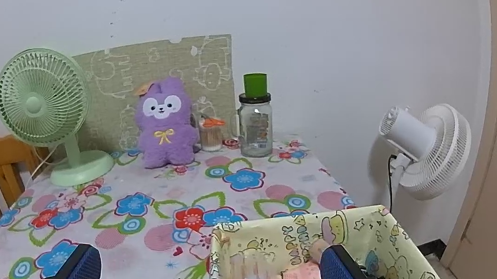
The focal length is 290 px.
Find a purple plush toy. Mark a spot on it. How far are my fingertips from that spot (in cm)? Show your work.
Where the fingertips would meet: at (212, 247), depth ≈ 12.9 cm
Purple plush toy: at (169, 138), depth ≈ 63.7 cm
Ahead = object depth − fingertip depth = 63.7 − 12.9 = 50.8 cm
Right of the fingertips ≈ -9.1 cm
Down from the fingertips ≈ -10.4 cm
Straight-line distance = √(ahead² + right² + down²) = √(50.8² + (-9.1)² + (-10.4)²) = 52.6 cm
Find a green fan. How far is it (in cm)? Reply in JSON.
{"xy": [43, 100], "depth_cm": 48.6}
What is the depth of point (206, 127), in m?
0.654
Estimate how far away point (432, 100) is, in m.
0.754
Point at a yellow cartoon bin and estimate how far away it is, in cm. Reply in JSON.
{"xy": [368, 232], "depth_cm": 28.9}
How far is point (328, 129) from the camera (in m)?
0.790
